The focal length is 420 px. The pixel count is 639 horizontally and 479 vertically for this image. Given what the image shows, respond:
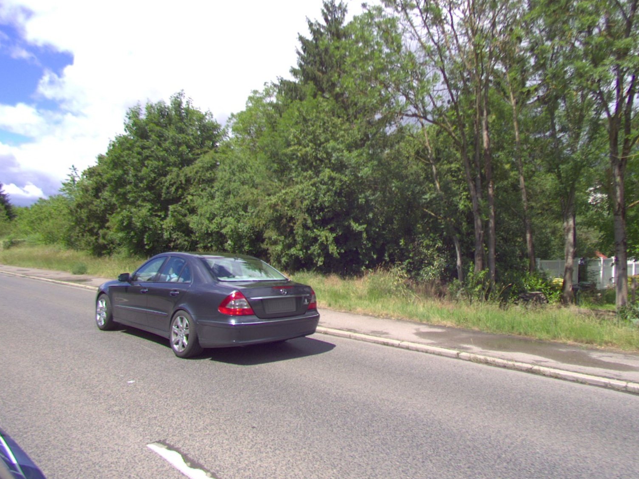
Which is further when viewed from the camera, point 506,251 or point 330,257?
point 506,251

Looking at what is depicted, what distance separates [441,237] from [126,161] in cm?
1814

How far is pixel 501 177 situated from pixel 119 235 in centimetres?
2059

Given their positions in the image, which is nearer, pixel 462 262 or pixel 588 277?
pixel 462 262

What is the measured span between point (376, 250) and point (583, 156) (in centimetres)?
908

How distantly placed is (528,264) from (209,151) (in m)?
18.5

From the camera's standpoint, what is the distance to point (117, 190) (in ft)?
82.2

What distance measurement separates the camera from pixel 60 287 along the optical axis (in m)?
17.4

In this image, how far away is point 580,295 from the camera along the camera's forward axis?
1847 centimetres

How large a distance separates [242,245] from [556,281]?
14376 mm

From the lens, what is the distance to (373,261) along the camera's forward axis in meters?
17.4

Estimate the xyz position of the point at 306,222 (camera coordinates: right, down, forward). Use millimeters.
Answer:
(-477, -624, 15801)

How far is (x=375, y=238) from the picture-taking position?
17.2 m

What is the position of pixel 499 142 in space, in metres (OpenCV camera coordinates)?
(6.65, -3.49, 15.28)

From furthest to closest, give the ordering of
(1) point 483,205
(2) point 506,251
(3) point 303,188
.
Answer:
1. (2) point 506,251
2. (3) point 303,188
3. (1) point 483,205

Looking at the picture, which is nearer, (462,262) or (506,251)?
(462,262)

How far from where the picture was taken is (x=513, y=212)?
67.2 ft

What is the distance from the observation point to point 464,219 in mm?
15622

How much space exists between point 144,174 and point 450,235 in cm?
1737

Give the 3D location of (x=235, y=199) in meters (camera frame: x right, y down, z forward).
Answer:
(-4.19, -1.98, 21.39)

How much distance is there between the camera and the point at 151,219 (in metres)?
24.2

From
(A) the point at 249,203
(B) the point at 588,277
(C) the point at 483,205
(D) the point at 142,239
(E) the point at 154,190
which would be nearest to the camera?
(C) the point at 483,205

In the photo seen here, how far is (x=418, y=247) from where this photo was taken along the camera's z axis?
1588 cm
